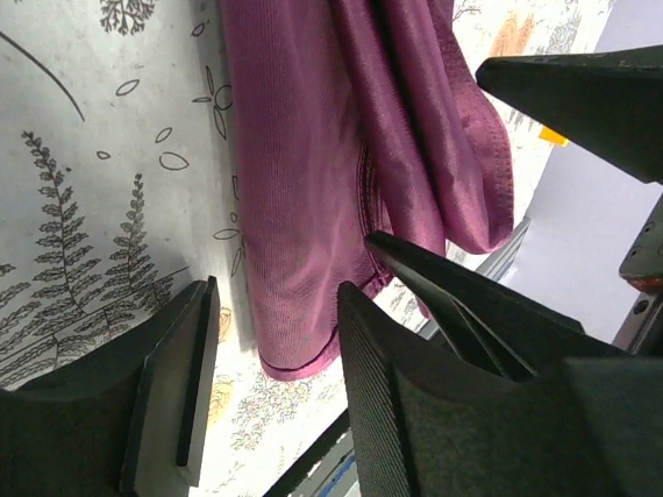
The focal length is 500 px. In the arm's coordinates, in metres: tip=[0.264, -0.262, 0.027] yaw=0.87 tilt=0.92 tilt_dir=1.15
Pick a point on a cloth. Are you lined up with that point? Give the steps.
Cloth: pixel (371, 135)
Where the gripper would land, going straight down: (258, 277)
Offset right in the picture ≈ 0.049 m
Offset up in the picture ≈ 0.030 m
Picture right, in the arm's axes = (cos(yaw), sin(yaw)) = (cos(0.87), sin(0.87)) = (0.645, 0.764)
Picture up, in the arm's axes = (-sin(yaw), cos(yaw)) = (-0.764, 0.645)
Move = offset right × picture right + offset up × picture up = 0.049 × (0.645, 0.764) + 0.030 × (-0.764, 0.645) = (0.009, 0.057) m
New position = tip + move = (0.264, -0.262) + (0.009, 0.057) = (0.273, -0.205) m
Distance to move = √(0.009² + 0.057²) = 0.058 m
Lined up (within 0.02 m)? 0.058 ≥ 0.02, so no
